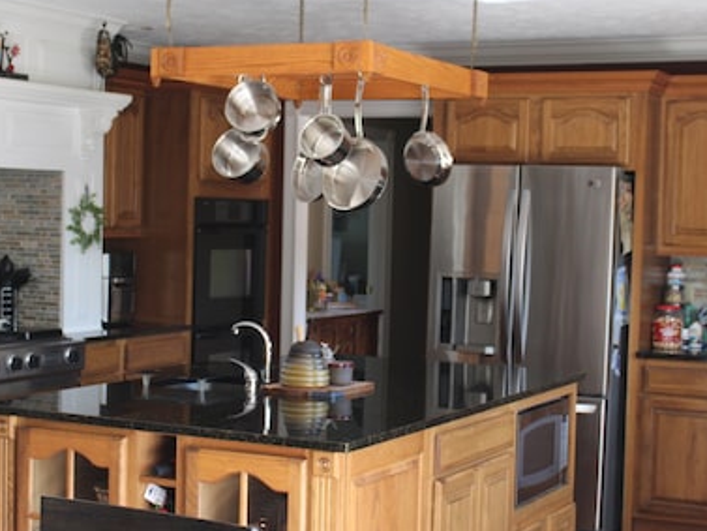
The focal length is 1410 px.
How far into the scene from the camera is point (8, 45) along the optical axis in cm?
650

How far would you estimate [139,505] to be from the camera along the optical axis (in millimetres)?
4268

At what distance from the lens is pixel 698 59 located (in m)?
7.41

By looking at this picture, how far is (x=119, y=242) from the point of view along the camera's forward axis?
7960 mm

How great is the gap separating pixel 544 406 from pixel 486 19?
6.60 ft

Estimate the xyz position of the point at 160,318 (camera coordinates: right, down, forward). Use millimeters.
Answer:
(-1083, 294, 7878)

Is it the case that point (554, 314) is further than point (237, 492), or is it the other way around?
point (554, 314)

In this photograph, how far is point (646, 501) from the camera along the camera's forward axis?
708cm

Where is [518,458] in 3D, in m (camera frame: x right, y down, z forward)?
(0.63, 0.73, 5.39)

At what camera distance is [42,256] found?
7.00 m

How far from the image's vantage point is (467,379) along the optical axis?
17.6ft

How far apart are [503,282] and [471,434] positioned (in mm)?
2241

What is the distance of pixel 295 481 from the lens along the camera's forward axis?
4.06 m

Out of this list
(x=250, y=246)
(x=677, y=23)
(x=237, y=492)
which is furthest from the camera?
(x=250, y=246)

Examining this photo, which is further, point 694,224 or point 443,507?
point 694,224

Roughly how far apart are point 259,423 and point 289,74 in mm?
1143

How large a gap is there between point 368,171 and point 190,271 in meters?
2.90

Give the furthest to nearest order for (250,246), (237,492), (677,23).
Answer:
(250,246) → (677,23) → (237,492)

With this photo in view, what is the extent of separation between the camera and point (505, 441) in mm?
5203

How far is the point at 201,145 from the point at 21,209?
1213mm

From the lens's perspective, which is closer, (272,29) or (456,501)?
(456,501)

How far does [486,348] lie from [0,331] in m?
2.39

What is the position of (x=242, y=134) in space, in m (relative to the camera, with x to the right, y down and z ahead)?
(-0.40, -0.47, 5.09)
